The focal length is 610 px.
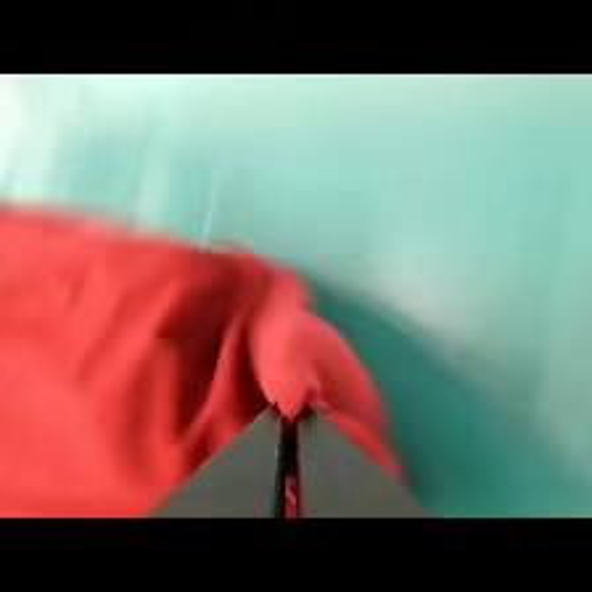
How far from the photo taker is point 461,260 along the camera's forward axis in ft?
1.331

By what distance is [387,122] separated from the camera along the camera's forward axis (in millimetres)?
444

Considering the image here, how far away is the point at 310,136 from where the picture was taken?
478 mm

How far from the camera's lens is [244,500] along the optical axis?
0.110 metres

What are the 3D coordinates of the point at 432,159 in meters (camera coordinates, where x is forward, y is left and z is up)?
(0.424, -0.123, 0.119)

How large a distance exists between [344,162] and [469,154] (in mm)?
92

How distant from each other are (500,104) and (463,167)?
0.045 m

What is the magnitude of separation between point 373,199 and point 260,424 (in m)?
0.332

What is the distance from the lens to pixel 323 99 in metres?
0.473

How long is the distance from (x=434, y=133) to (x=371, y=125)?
0.163 ft

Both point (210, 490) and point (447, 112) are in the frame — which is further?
point (447, 112)

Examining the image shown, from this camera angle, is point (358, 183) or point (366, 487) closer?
point (366, 487)

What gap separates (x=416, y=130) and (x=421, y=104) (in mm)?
18

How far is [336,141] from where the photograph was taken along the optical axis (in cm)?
46.6

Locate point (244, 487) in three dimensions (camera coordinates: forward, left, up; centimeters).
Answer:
(11.4, 0.2, -3.0)

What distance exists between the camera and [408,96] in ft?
1.428

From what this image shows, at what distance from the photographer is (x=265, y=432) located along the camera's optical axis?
0.143 metres

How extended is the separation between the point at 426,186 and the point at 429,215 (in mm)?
21

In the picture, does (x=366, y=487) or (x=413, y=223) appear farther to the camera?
(x=413, y=223)

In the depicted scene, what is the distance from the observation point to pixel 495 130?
40.1cm

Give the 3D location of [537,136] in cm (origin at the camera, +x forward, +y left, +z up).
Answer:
(38.6, -17.8, 12.2)
